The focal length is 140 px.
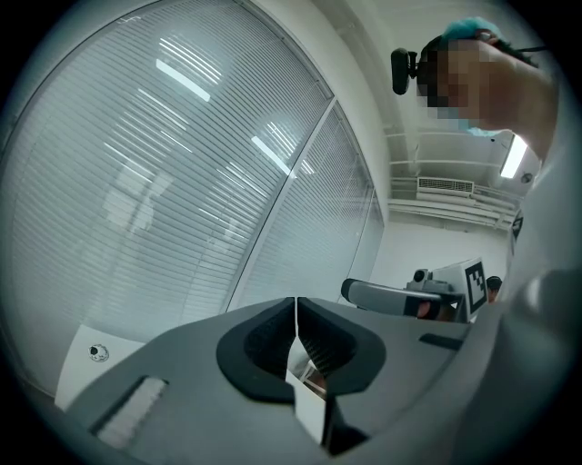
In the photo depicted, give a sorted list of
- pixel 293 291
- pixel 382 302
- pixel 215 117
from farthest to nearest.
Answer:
pixel 293 291 > pixel 215 117 > pixel 382 302

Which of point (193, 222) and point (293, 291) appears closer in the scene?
point (193, 222)

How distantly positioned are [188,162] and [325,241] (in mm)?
817

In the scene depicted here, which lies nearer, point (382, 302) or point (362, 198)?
point (382, 302)

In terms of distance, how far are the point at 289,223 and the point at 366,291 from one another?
0.56 meters

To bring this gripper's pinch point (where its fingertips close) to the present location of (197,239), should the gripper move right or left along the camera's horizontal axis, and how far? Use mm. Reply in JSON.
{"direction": "left", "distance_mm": 315}

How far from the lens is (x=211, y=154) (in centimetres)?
37.5

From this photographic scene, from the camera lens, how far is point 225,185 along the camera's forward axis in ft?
1.42

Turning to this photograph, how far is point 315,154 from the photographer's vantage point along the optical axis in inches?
27.55

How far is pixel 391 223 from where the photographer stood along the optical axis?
2.17 m

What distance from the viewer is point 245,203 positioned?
1.629 feet

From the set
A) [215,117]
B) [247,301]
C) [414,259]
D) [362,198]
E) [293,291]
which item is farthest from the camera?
[414,259]

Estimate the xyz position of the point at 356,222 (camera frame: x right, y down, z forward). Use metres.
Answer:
(0.591, -0.089, 1.192)

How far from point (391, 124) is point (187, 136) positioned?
238.4 centimetres

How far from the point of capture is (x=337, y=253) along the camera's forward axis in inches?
40.69

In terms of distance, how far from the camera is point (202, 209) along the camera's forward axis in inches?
15.50

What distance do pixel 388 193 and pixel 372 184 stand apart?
3.211 ft

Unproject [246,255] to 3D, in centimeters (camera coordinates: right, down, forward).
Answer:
(-17.3, 9.3, 51.1)

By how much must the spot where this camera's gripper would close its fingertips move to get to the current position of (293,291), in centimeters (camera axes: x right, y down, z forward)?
(0.1, 29.9, 64.9)

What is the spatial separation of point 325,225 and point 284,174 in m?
0.43

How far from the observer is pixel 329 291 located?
105.5cm

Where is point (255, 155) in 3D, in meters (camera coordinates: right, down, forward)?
(-0.138, -0.294, 0.481)

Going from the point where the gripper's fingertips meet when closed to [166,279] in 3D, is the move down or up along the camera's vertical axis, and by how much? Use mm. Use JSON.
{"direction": "down", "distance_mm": 100}

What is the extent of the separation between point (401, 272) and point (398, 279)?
11.2 centimetres

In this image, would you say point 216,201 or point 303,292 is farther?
point 303,292

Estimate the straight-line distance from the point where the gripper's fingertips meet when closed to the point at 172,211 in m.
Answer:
0.44

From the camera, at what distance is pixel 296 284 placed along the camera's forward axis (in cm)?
77.2
